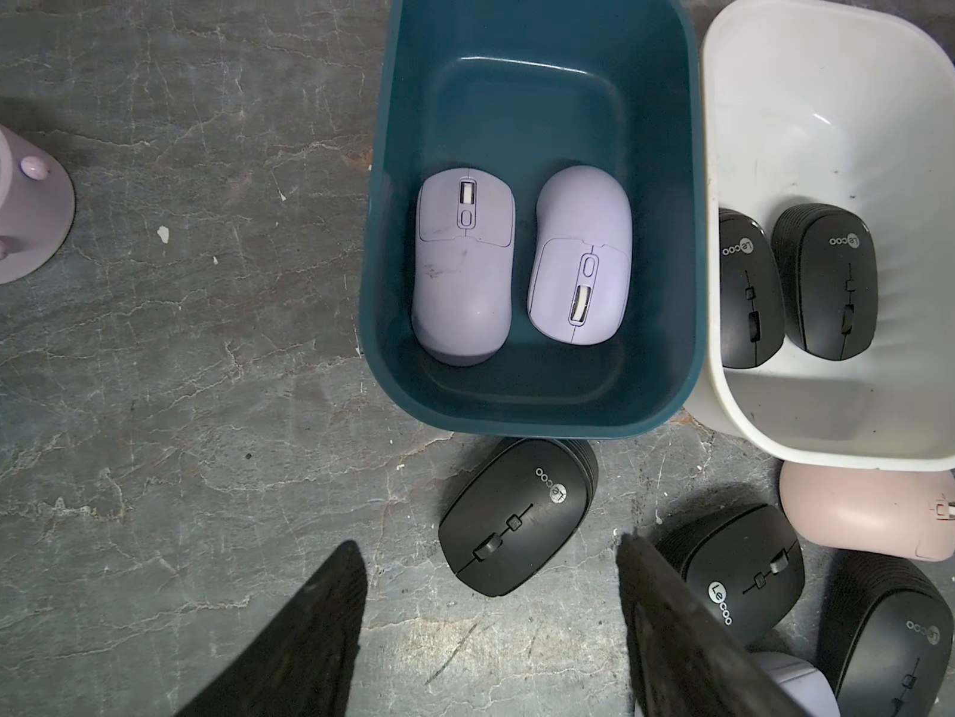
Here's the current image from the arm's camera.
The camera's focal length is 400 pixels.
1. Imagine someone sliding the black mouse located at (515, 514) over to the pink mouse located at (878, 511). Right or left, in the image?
right
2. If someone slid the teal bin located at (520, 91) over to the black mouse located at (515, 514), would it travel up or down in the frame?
down
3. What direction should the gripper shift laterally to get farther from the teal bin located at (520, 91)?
left
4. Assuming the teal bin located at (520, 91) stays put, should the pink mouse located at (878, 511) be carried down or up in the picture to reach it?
up
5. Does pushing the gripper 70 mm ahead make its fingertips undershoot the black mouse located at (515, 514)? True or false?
true
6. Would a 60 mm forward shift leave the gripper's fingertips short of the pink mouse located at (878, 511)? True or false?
true
